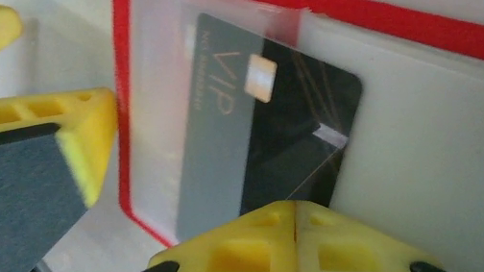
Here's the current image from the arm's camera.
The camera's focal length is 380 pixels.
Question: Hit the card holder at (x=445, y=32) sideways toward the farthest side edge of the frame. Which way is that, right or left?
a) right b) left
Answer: b

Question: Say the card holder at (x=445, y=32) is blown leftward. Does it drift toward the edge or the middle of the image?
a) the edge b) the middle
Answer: b

